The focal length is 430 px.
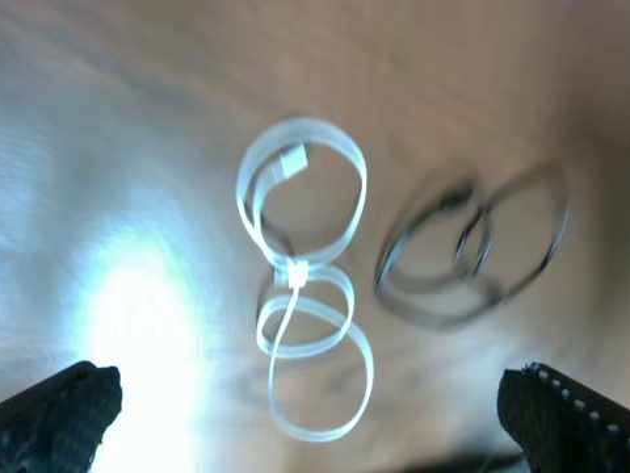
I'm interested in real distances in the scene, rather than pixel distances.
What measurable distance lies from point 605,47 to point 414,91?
18.7cm

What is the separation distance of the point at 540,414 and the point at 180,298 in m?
0.257

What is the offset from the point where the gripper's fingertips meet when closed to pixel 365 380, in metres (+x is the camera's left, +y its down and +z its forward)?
(-0.052, 0.109, 0.328)

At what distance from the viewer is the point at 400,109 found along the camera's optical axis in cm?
30.3

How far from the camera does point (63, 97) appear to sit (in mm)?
222

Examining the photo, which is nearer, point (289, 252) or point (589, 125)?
point (289, 252)

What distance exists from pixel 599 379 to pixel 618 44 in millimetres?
501

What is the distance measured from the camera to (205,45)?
23.7 cm

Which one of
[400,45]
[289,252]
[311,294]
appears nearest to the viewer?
[400,45]

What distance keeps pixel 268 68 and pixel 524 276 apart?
345mm

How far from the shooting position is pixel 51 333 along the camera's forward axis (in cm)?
27.7

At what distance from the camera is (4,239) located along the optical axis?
241 mm

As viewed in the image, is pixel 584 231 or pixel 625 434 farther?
pixel 584 231

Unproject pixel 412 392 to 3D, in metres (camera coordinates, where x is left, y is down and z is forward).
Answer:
(-0.107, 0.169, 0.464)

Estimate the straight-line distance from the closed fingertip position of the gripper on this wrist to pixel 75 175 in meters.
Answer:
0.210

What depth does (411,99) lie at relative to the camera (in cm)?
30.2

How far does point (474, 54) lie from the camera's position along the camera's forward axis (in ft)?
1.004

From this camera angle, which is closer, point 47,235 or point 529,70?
point 47,235

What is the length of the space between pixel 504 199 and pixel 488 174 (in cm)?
3.7

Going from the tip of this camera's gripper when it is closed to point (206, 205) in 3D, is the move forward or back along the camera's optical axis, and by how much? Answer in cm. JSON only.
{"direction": "forward", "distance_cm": 18.4}

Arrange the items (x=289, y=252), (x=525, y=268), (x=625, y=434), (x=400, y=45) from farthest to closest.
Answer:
1. (x=525, y=268)
2. (x=289, y=252)
3. (x=400, y=45)
4. (x=625, y=434)

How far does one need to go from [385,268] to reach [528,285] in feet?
0.643

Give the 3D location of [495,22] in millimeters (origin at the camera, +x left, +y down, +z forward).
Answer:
(-128, -152, 302)

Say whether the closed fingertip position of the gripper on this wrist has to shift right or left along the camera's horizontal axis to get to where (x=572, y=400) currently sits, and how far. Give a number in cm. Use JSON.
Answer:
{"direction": "right", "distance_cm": 4.9}

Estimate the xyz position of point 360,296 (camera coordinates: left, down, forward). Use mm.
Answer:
(-39, 51, 369)

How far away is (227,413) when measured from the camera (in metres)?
0.370

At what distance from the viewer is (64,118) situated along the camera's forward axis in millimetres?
226
